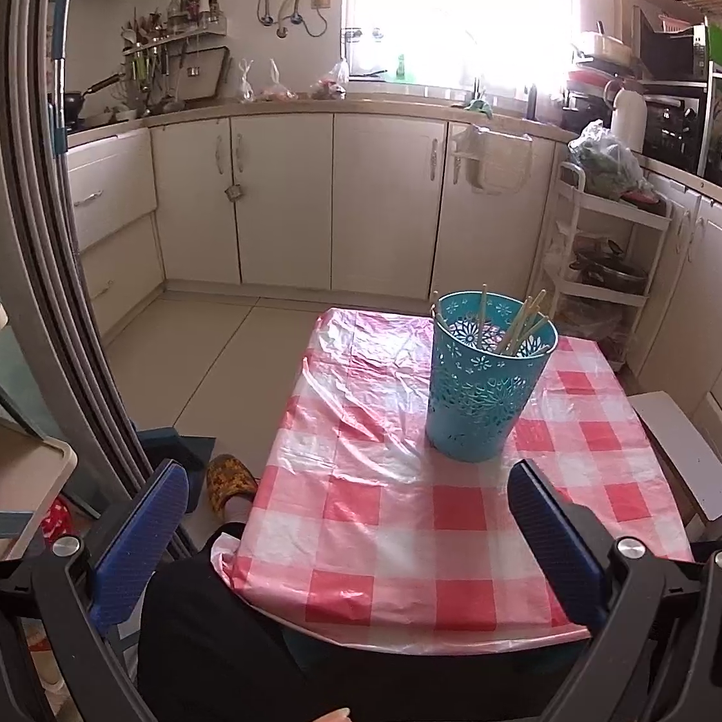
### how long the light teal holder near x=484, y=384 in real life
It's about 19.1 centimetres long.

